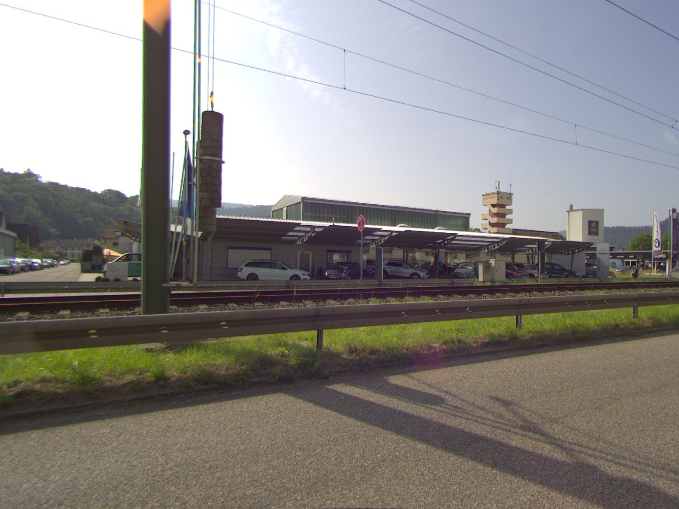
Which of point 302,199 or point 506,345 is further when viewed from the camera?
point 302,199

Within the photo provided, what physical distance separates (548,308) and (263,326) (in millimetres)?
5537

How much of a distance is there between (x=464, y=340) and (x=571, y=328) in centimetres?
253

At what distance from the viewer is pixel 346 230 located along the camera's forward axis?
29780mm

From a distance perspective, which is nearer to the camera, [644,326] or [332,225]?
[644,326]

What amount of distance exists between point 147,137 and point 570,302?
27.4 feet

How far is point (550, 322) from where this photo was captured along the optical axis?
771cm

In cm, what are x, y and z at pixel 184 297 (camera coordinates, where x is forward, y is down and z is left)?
(956, 92, 344)

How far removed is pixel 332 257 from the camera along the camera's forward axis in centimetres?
3331

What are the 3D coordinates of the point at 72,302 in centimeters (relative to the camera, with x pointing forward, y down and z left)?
(863, 91, 527)

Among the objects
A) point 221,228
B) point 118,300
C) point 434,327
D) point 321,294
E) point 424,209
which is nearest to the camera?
point 434,327

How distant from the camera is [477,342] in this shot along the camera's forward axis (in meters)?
6.47

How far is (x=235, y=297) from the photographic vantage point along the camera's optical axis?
10108 mm

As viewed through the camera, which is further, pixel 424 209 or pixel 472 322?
pixel 424 209

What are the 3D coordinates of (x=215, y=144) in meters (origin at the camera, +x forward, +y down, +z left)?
(7.23, -1.78, 2.08)

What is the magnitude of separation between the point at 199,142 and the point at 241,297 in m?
4.14

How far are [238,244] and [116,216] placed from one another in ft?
24.6

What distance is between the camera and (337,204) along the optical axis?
156 ft

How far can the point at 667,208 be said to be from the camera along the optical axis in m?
52.4

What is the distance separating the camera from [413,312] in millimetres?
6386

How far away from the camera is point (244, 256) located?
29.7m

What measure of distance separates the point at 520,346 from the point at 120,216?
1045 inches

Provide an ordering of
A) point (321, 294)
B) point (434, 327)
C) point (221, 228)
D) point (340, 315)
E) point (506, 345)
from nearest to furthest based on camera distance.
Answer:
point (340, 315) < point (506, 345) < point (434, 327) < point (321, 294) < point (221, 228)
